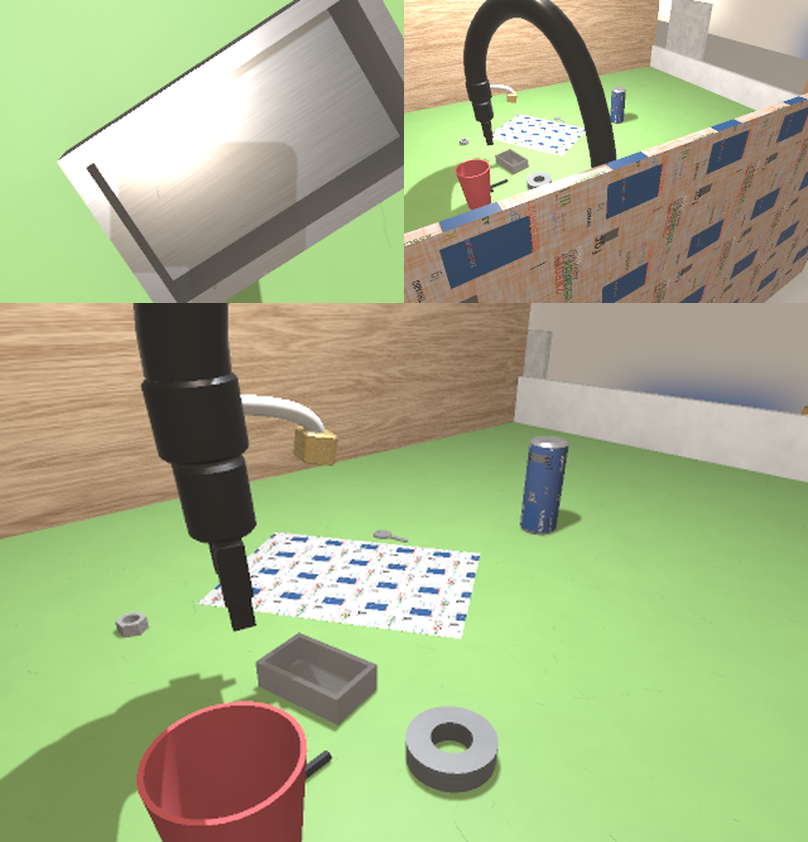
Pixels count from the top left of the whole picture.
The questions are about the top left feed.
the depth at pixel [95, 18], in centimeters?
Approx. 18.8 cm.
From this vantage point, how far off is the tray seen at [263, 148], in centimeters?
Approx. 19.4 cm.
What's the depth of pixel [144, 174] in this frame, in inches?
Approx. 7.5 in.
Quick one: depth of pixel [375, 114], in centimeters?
Approx. 19.7 cm.
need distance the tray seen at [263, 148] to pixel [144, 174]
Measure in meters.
Approx. 0.036 m.
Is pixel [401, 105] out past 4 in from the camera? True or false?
True.
